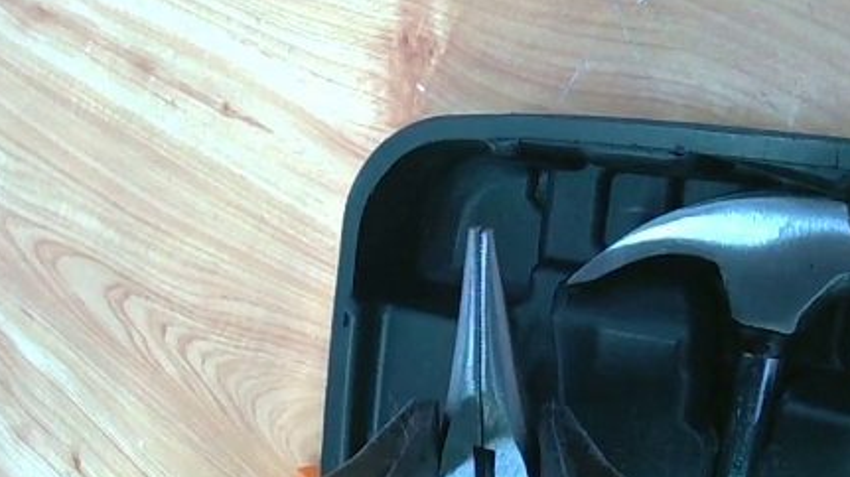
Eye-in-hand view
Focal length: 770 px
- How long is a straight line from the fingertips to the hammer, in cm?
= 6.3
